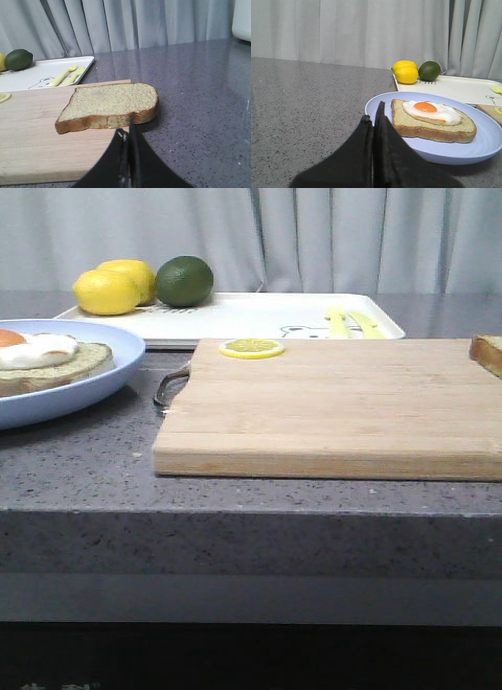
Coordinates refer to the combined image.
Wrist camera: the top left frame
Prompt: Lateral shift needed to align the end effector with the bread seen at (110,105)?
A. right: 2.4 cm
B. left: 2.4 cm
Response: B. left: 2.4 cm

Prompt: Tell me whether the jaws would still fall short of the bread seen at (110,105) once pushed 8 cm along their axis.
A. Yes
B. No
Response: A. Yes

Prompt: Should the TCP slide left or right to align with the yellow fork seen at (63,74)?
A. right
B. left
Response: B. left

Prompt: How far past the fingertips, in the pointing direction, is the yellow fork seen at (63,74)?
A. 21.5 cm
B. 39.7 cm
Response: B. 39.7 cm

